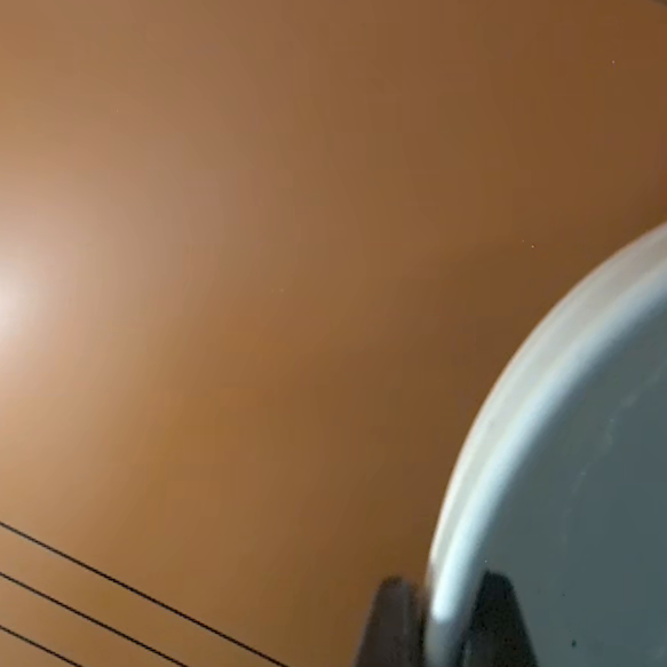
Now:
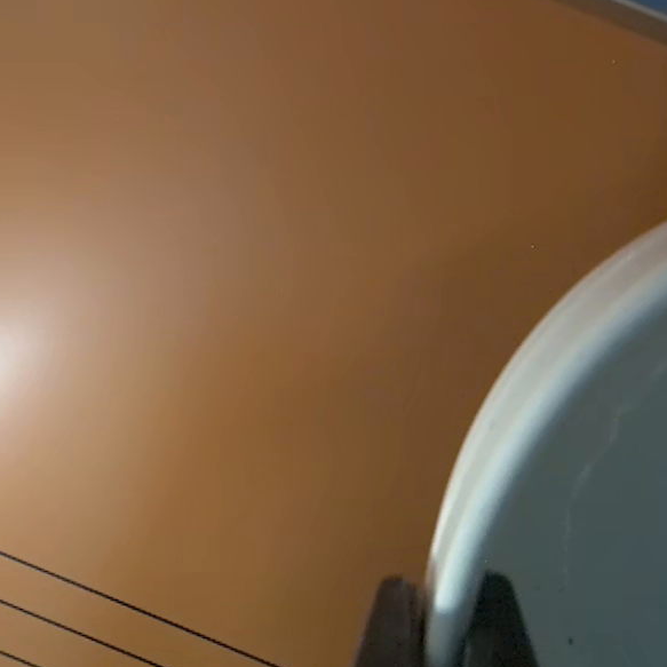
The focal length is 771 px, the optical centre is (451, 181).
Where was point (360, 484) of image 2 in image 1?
[347, 470]
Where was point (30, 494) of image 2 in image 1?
[10, 454]
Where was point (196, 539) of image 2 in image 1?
[176, 512]
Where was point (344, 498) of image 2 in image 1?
[330, 482]
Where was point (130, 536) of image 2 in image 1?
[110, 503]
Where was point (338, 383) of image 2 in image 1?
[331, 367]
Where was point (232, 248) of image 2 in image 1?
[234, 222]
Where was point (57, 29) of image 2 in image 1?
out of view
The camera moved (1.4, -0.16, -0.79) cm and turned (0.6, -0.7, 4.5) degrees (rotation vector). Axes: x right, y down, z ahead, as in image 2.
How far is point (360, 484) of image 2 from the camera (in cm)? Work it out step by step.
Match in image 1: (347, 470)
Lens distortion: small, but non-square pixels can throw off triangulation
Estimated depth ~ 58.7 cm
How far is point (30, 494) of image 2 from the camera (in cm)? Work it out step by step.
Match in image 1: (10, 454)
Lens distortion: small, but non-square pixels can throw off triangulation
Estimated depth ~ 59.4 cm
